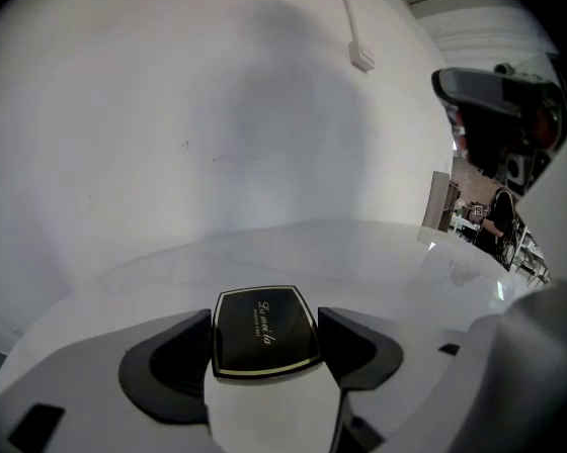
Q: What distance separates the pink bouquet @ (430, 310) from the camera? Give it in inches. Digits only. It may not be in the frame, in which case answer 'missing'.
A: missing
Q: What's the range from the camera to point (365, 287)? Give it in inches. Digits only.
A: 9.3
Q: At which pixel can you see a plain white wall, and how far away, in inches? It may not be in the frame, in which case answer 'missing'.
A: (198, 128), 10.4 in
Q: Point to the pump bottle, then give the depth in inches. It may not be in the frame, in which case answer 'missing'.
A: missing
